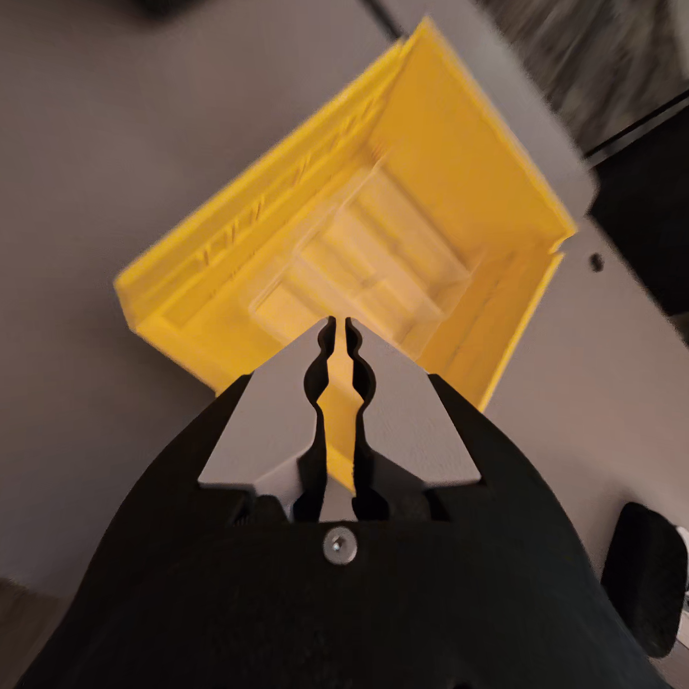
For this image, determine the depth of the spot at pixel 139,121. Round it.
9in
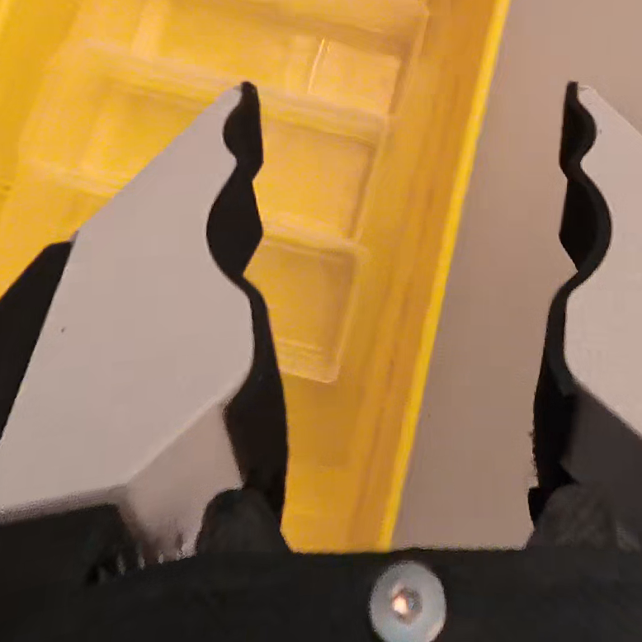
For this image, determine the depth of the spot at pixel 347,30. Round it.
12in
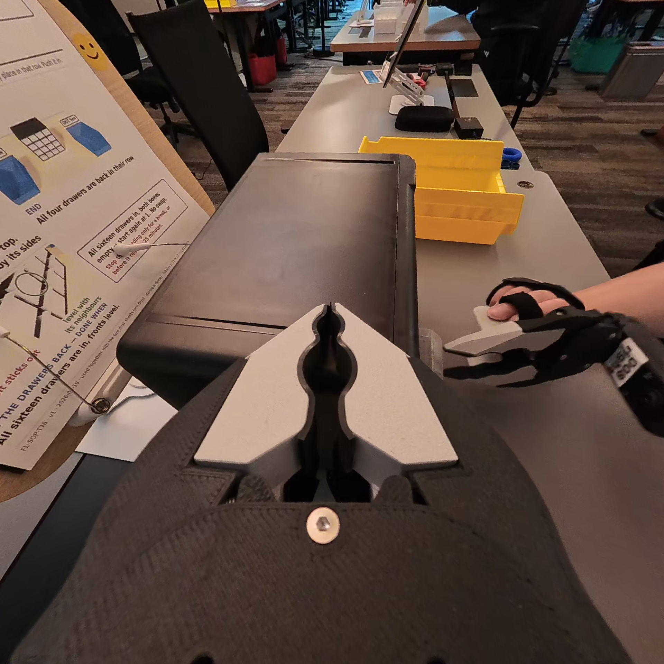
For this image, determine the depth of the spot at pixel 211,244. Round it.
8in
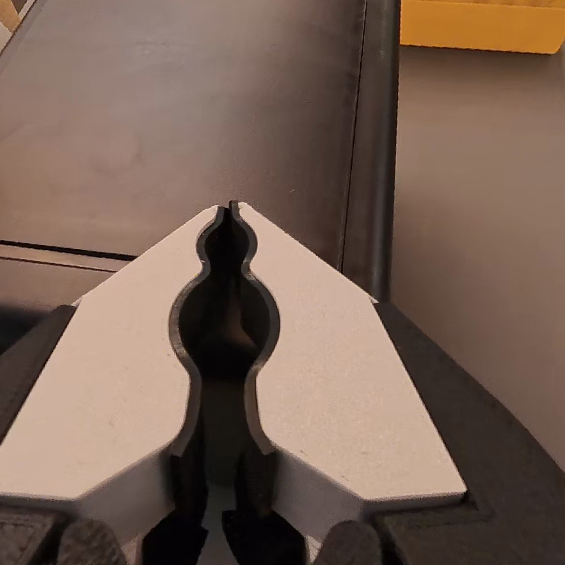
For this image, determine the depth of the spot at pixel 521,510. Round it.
3in
